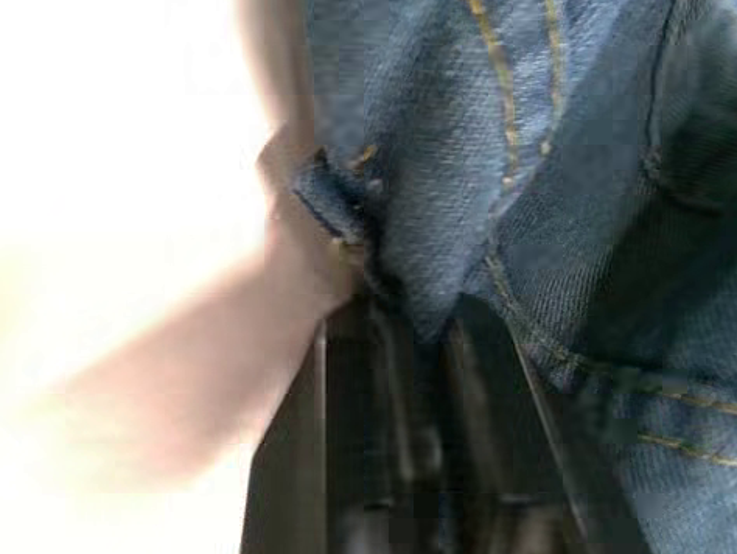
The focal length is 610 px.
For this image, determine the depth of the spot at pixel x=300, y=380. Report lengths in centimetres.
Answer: I'd estimate 7.5cm.
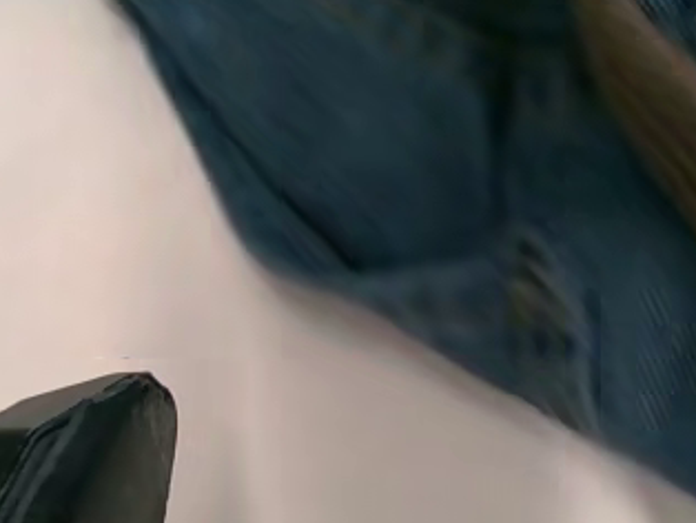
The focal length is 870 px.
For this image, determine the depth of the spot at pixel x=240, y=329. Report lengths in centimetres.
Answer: I'd estimate 17.0cm.
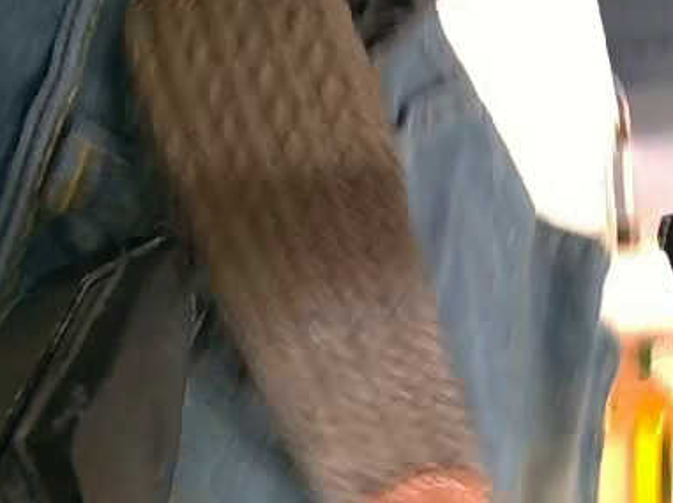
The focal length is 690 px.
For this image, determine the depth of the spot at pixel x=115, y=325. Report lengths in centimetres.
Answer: I'd estimate 7.4cm.
